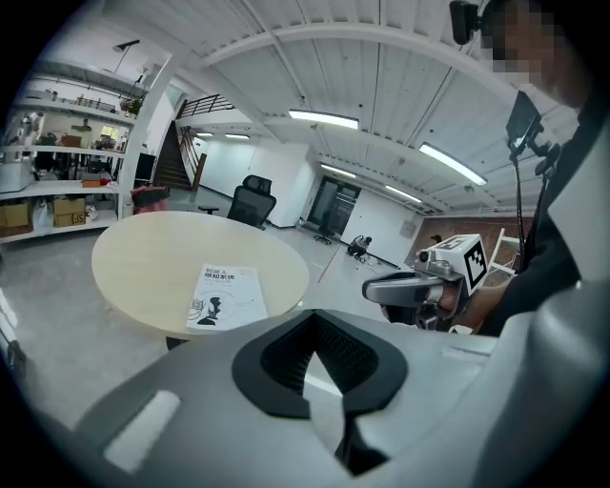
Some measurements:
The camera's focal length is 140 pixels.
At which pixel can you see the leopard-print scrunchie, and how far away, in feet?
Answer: I can't answer that: there isn't a leopard-print scrunchie in the photo.
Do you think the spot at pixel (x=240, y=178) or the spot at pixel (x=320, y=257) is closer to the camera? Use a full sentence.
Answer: Between the spot at pixel (x=240, y=178) and the spot at pixel (x=320, y=257), the lens is nearest to the spot at pixel (x=320, y=257).
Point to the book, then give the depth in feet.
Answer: (x=226, y=297), 1.1 ft
